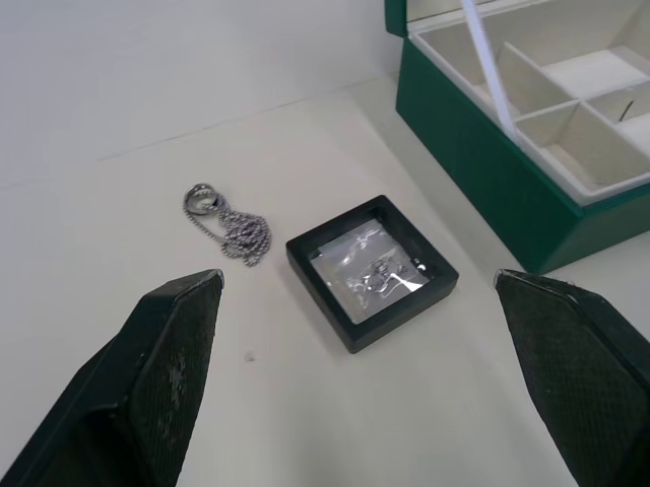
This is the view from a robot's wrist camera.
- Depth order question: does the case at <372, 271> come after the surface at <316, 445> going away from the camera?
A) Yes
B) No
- A)
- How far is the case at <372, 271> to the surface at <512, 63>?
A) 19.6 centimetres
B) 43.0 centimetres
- A)
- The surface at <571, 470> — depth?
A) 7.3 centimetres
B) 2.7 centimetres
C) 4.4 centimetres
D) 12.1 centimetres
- A)
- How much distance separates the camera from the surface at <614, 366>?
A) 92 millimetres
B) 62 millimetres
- B)
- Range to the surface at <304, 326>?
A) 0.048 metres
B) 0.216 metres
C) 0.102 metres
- B)
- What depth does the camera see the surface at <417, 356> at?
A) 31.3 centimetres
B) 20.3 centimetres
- B)
